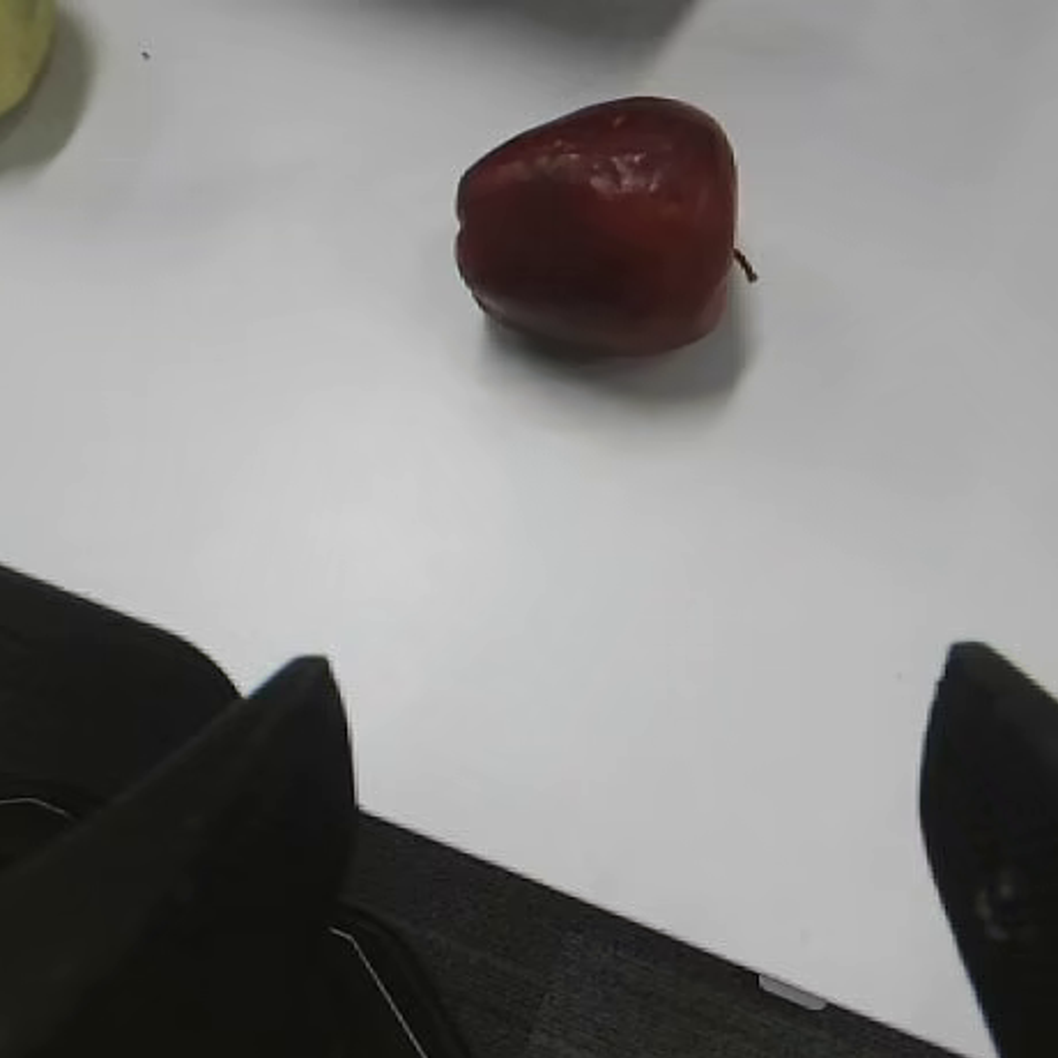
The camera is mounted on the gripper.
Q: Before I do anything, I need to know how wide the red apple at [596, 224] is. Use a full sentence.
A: The span of the red apple at [596, 224] from edge to edge is 0.079 m.
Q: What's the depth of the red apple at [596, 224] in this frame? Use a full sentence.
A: The distance between the lens and the red apple at [596, 224] is 0.295 m.
